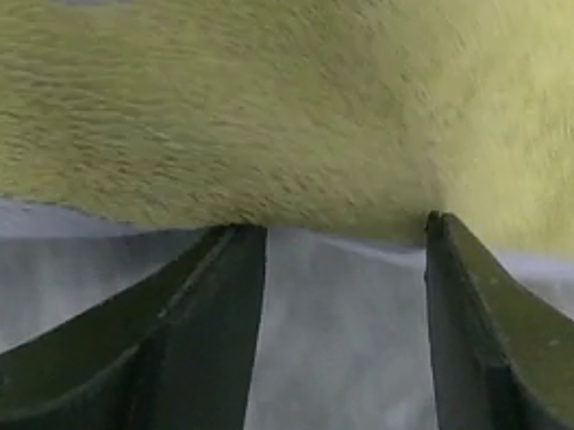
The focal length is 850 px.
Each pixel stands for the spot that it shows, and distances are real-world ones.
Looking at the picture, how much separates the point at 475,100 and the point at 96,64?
0.067 m

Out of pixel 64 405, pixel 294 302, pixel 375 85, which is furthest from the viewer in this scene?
pixel 294 302

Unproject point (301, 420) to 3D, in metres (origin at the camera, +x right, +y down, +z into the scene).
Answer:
(0.003, 0.042, 0.183)

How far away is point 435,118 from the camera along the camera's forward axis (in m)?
0.151

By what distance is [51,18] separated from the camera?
123 mm

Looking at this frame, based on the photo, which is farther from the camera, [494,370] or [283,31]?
[283,31]

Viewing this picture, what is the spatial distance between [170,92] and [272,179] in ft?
0.079

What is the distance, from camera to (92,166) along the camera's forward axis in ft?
0.446

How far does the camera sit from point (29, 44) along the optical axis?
4.88 inches

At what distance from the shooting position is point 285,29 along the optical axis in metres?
0.134

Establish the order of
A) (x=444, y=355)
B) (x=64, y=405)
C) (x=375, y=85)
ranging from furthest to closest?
(x=375, y=85), (x=444, y=355), (x=64, y=405)

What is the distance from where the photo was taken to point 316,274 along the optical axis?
165 millimetres

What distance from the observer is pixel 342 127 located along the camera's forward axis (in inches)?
5.76

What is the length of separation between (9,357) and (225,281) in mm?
36

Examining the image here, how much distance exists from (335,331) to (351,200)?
3.3 cm

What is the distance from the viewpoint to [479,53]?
0.483 feet

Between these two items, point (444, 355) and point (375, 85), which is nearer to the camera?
point (444, 355)

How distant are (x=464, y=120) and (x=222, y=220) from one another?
4.7cm

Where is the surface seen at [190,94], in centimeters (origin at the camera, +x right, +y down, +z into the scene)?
(-1.5, -1.9, 13.5)

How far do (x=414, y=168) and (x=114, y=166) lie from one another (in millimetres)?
53

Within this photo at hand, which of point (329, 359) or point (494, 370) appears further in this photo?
point (329, 359)

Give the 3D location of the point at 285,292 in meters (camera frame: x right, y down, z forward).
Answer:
(0.000, 0.014, 0.165)

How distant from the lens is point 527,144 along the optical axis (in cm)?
15.9
